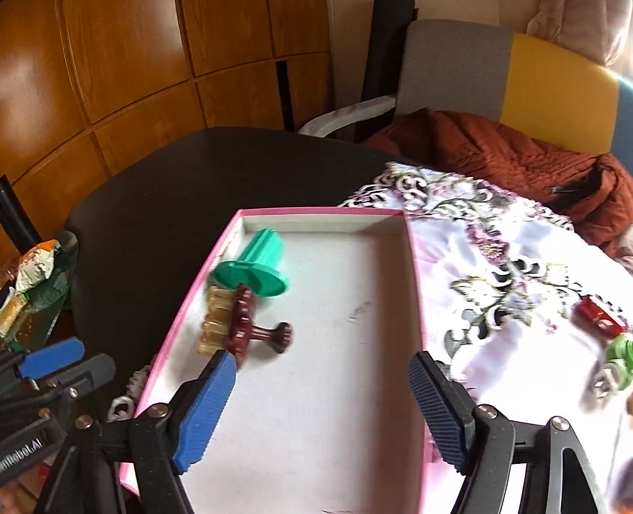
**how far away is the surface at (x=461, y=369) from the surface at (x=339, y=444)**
11.2 cm

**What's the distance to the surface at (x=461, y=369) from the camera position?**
18.8 cm

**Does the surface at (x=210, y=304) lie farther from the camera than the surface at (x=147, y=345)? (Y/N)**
N

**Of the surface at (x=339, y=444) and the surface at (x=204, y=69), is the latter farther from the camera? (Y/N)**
Y

